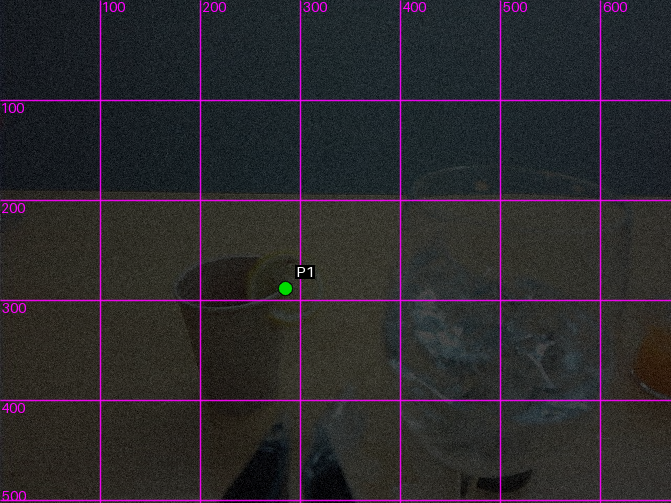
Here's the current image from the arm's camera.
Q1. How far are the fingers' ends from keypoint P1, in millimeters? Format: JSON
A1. {"value_mm": 212}

